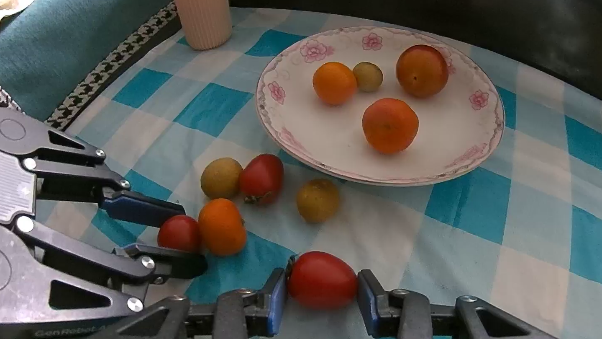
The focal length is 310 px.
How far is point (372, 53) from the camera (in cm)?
25.9
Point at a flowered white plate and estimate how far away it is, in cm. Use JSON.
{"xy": [462, 120], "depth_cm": 21.4}
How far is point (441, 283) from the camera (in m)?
0.16
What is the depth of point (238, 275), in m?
0.17
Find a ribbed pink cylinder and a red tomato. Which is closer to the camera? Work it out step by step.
Ribbed pink cylinder: pixel (211, 4), depth ≈ 26.5 cm
Red tomato: pixel (322, 280), depth ≈ 13.3 cm
Depths: 13.3 < 26.5
Closer: red tomato
